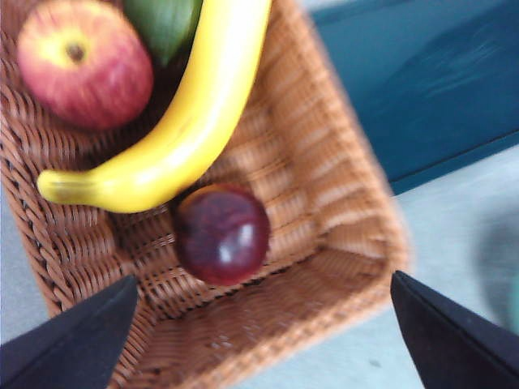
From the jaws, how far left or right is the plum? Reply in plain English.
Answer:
1.0 inches to the left, approximately.
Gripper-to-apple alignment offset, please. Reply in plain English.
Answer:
That's 3.8 inches to the left and 2.6 inches up.
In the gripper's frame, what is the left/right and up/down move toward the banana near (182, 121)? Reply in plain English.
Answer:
The in-plane displacement from the gripper axis to the banana near (182, 121) amounts to 2.0 inches to the left and 1.4 inches up.
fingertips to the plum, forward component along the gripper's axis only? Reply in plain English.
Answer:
2.8 inches along the approach axis.
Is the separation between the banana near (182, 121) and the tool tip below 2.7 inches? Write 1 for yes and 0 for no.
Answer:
0
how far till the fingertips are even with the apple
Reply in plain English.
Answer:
I'd say 3.9 inches.
